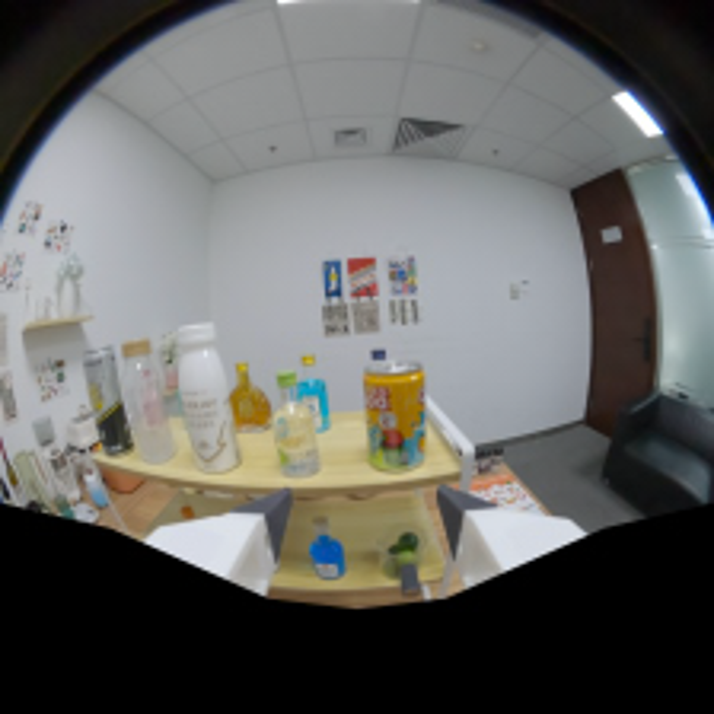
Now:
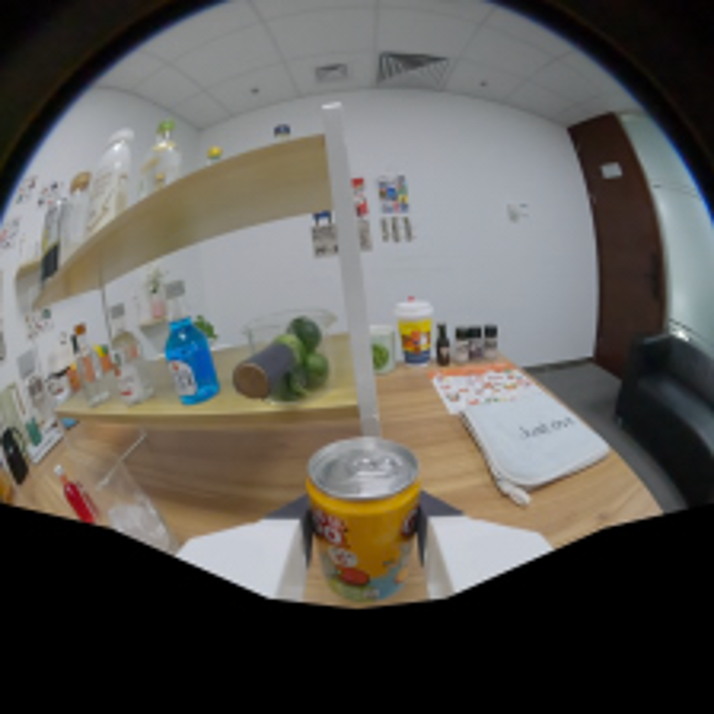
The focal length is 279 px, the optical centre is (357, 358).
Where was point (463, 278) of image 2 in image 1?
[464, 358]
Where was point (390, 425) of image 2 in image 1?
hidden
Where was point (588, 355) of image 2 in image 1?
[578, 418]
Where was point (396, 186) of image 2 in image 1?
[406, 267]
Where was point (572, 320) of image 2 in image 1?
[564, 388]
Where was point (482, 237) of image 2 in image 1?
[484, 317]
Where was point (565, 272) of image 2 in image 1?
[560, 344]
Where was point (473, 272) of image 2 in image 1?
[473, 352]
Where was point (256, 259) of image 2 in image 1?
[267, 332]
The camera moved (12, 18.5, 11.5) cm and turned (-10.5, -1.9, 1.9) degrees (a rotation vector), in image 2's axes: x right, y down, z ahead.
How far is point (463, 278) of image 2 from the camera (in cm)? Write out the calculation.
Same point in image 1: (464, 358)
Lens distortion: too large to triangulate
Depth by eye ~ 190.7 cm
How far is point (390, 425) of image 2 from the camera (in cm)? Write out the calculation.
Same point in image 1: hidden, so can't triangulate
Depth by eye ~ 42.7 cm
